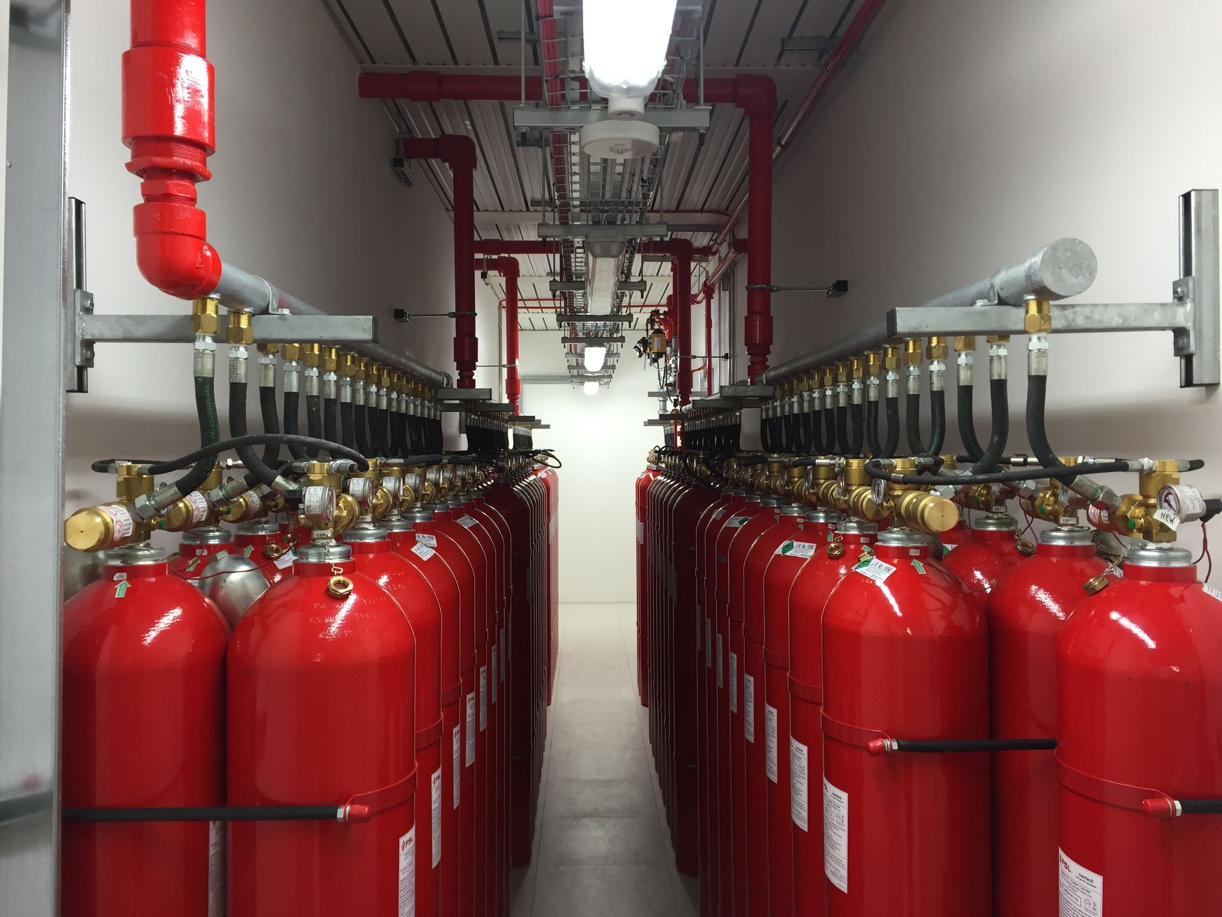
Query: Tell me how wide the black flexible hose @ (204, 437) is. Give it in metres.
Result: ~0.03 m
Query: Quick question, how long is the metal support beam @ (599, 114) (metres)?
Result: ~0.52 m
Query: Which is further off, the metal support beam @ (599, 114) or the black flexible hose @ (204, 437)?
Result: The metal support beam
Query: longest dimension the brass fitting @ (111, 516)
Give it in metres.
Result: ~0.18 m
